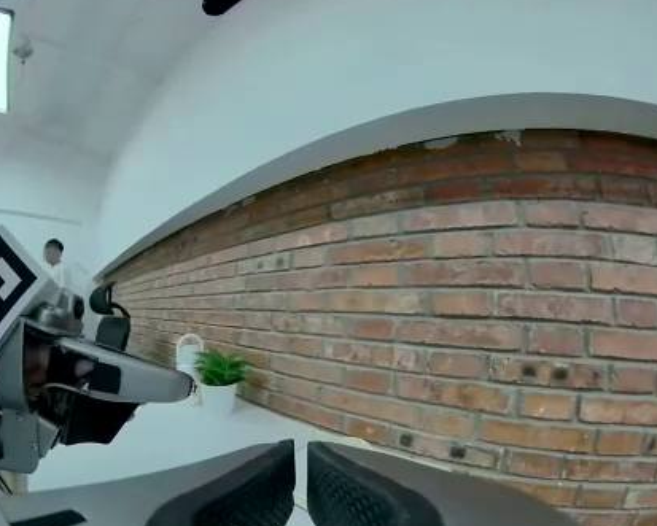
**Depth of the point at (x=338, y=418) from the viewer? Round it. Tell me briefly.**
The z-distance from the camera to the point at (x=338, y=418) is 0.51 m.

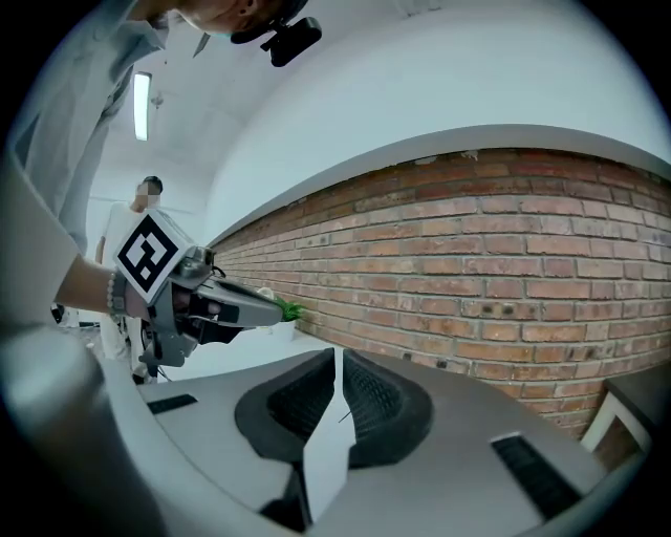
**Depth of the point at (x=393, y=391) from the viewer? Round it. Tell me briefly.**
The z-distance from the camera to the point at (x=393, y=391) is 0.06 m.

